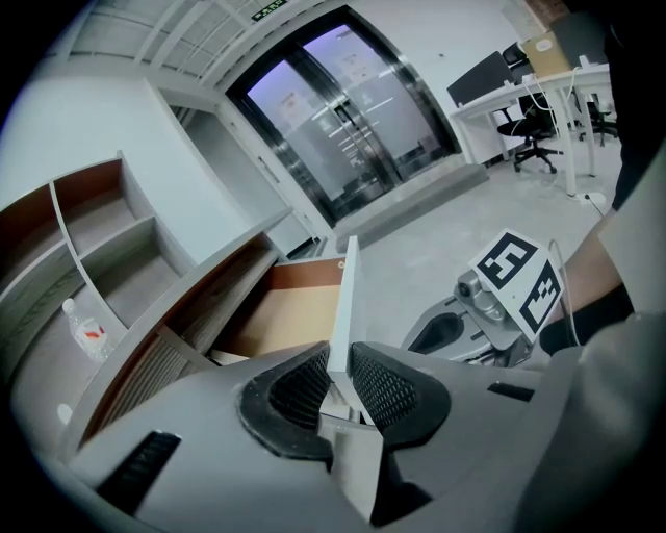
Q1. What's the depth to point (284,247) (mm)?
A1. 2019 mm

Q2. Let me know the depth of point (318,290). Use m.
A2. 0.256 m

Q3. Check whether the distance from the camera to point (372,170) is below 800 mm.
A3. no

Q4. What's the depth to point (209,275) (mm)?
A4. 144 mm

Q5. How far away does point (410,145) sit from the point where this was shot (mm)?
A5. 1466 mm

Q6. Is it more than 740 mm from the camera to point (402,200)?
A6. yes

